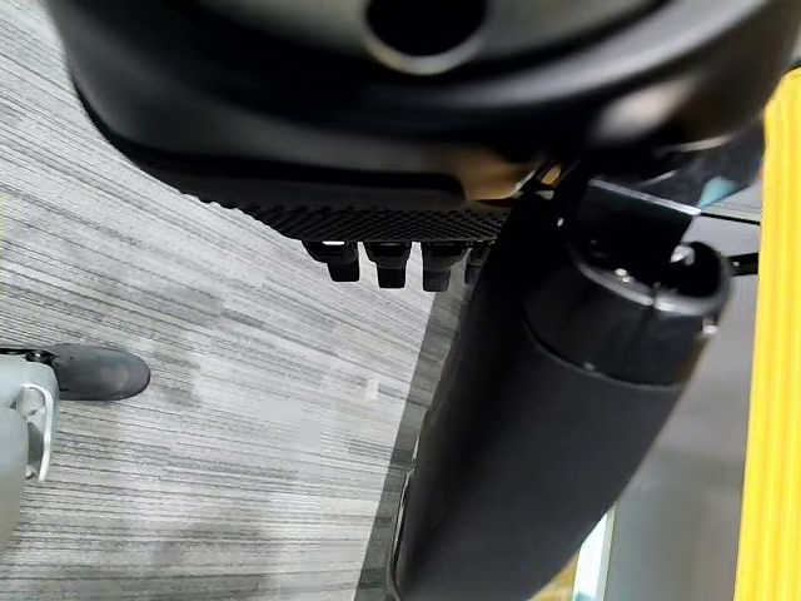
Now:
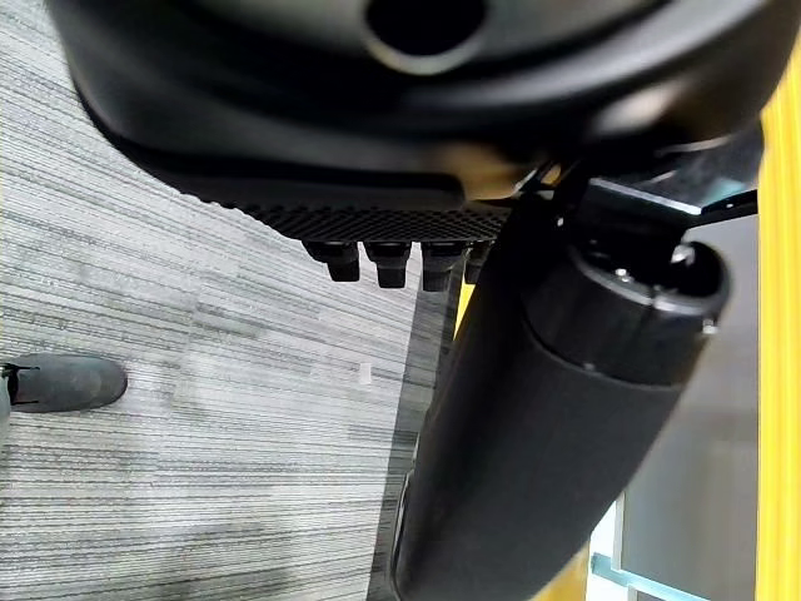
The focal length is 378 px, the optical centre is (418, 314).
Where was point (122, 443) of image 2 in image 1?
[137, 436]
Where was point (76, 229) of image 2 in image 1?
[120, 230]
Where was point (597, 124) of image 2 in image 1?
on the gripper
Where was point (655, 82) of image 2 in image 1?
on the gripper
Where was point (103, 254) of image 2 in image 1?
[142, 256]
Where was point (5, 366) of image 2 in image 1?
[41, 353]
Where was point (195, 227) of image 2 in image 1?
[229, 237]
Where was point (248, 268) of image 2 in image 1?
[273, 279]
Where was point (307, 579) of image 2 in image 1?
[295, 587]
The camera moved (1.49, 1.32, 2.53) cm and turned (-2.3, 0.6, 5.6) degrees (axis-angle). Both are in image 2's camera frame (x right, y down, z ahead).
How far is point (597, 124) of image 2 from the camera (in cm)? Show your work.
Match in image 1: it moves with the camera, so can't triangulate
Depth: about 5.1 cm
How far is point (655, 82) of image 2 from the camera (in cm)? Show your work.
Match in image 1: it moves with the camera, so can't triangulate
Depth: about 4.6 cm
